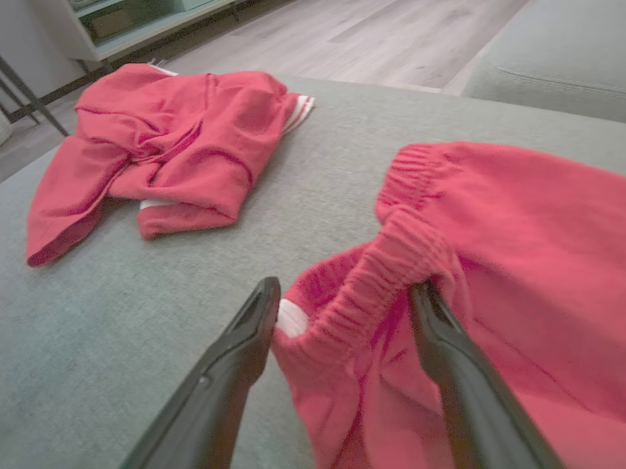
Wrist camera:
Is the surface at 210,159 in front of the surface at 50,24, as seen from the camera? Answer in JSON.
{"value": true}
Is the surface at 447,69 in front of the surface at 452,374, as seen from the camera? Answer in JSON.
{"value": false}
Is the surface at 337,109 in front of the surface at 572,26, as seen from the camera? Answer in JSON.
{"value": true}
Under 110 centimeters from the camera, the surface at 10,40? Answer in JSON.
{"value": false}
